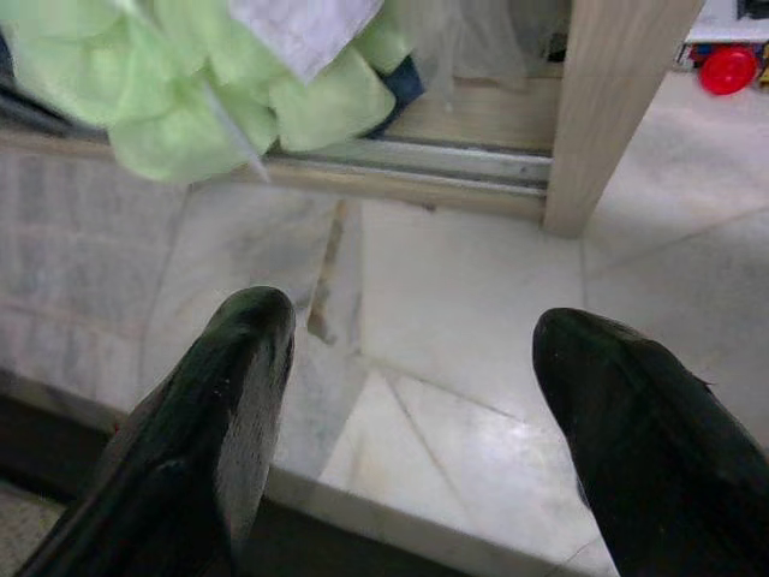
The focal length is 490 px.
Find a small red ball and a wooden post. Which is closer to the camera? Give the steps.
Small red ball: at (726, 67), depth ~ 59.2 cm
Wooden post: at (618, 109), depth ~ 28.7 cm
Comparison: 28.7 < 59.2
Closer: wooden post
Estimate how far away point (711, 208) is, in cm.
61.2
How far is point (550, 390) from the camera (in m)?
0.098
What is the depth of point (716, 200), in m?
0.610
